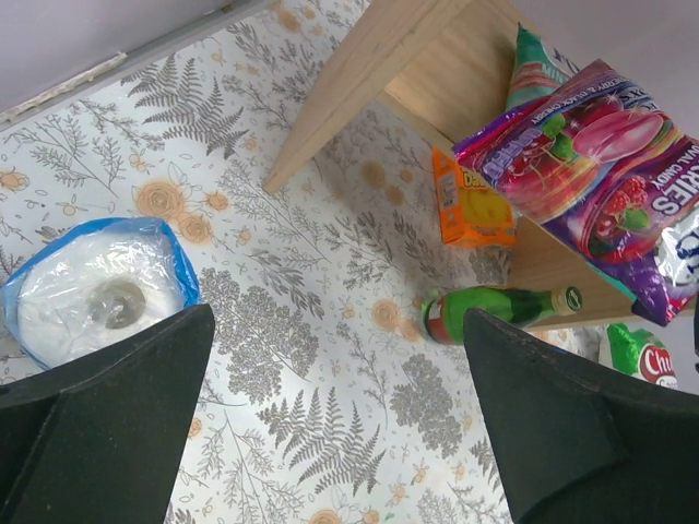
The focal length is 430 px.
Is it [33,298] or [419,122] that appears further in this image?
[419,122]

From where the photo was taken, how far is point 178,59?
0.46 m

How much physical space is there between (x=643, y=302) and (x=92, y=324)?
1.044 feet

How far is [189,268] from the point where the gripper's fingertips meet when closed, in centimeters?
18.6

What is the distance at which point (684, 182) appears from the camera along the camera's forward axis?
0.721 feet

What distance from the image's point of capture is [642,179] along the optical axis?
0.23 metres

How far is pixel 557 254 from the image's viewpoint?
0.58 m

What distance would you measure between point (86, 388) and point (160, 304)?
0.23 metres

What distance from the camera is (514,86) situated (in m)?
0.34

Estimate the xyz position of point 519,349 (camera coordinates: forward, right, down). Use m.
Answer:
(0.103, 0.043, 0.020)

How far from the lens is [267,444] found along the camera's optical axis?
0.41 m

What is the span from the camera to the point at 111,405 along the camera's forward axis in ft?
0.28

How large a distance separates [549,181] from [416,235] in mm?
328

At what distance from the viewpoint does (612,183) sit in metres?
0.23

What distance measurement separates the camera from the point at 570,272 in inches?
21.64

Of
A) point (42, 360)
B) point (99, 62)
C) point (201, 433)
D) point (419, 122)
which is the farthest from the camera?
point (99, 62)

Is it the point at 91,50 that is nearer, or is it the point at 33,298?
the point at 33,298

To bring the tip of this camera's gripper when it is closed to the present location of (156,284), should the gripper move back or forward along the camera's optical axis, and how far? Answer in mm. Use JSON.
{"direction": "forward", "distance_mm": 139}

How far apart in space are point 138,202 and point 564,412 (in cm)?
41.0

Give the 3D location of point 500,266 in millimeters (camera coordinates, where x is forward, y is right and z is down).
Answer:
(641, 240, 1)

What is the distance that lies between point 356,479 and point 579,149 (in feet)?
1.25

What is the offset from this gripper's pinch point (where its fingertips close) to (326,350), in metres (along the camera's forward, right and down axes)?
(0.319, -0.015, 0.075)

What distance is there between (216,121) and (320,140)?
16.0 centimetres

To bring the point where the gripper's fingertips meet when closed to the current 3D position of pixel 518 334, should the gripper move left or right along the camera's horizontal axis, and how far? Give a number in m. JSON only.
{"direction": "right", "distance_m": 0.048}

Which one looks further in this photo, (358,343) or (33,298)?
(358,343)

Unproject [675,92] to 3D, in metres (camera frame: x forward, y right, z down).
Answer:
(0.554, 0.438, -0.227)

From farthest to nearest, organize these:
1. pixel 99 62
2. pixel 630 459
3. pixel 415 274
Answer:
pixel 415 274 → pixel 99 62 → pixel 630 459
